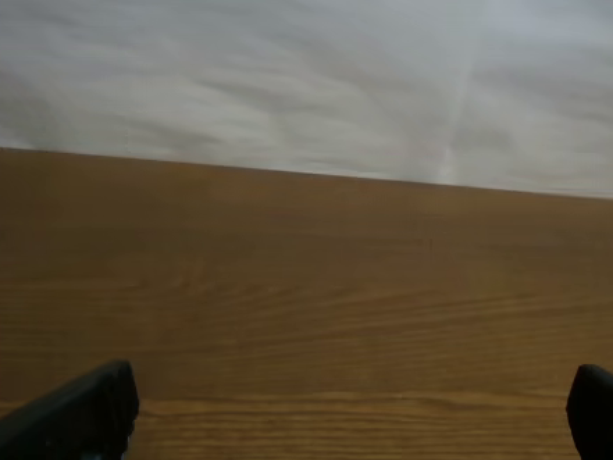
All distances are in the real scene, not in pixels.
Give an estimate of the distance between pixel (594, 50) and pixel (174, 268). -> 60.7 centimetres
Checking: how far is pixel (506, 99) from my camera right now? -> 60.8 centimetres
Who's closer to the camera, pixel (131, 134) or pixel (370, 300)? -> pixel (370, 300)
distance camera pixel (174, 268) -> 42.4 centimetres
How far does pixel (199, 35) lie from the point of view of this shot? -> 55.2 centimetres
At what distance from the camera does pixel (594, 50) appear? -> 58.0 centimetres
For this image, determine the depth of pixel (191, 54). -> 56.4 centimetres
